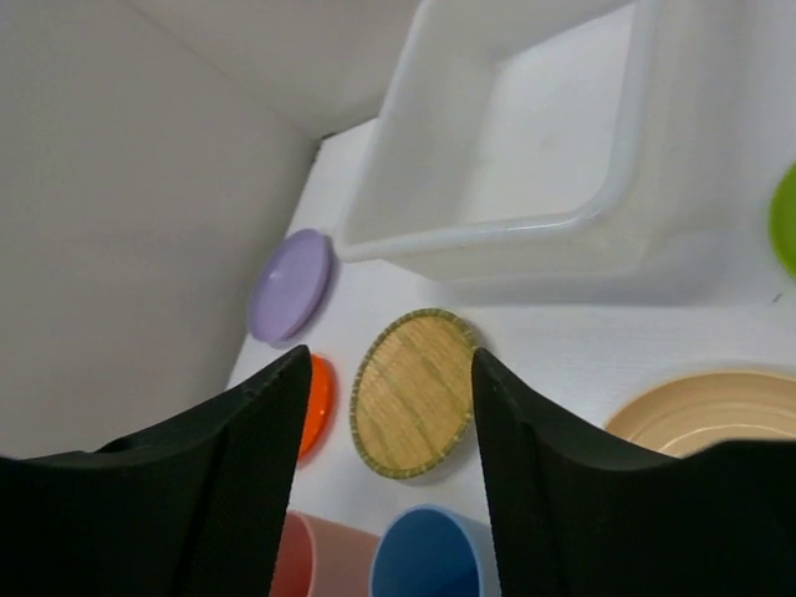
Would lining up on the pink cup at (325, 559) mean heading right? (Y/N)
N
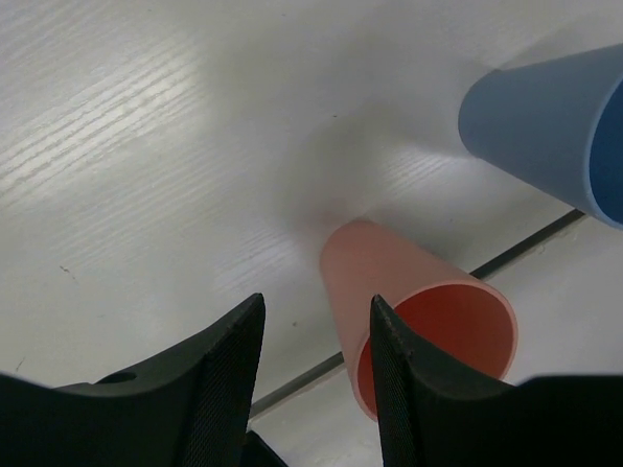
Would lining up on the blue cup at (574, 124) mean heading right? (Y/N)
Y
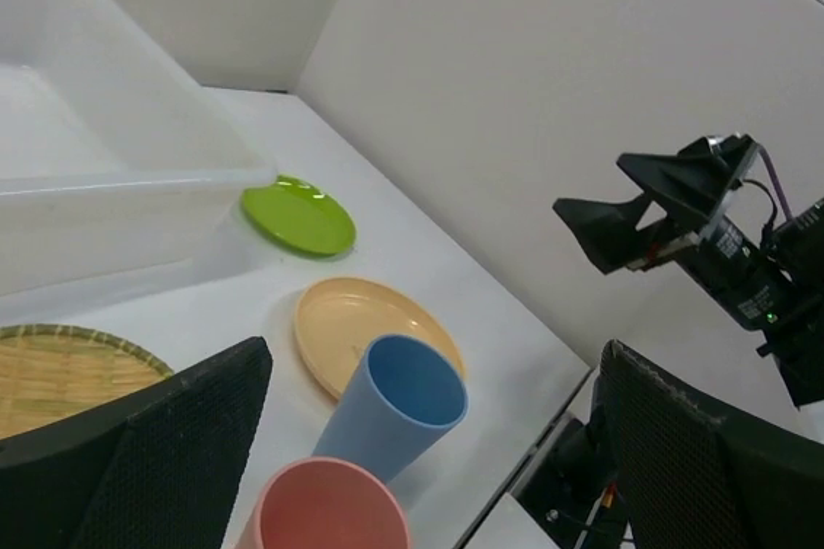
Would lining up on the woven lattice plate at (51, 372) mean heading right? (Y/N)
N
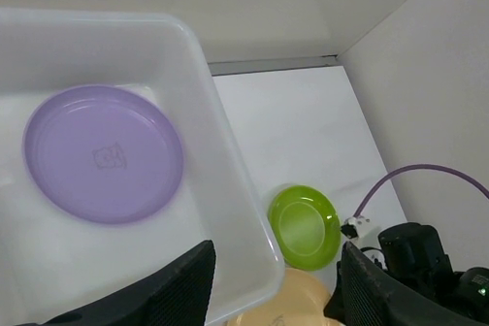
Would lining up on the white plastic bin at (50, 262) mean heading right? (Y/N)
N
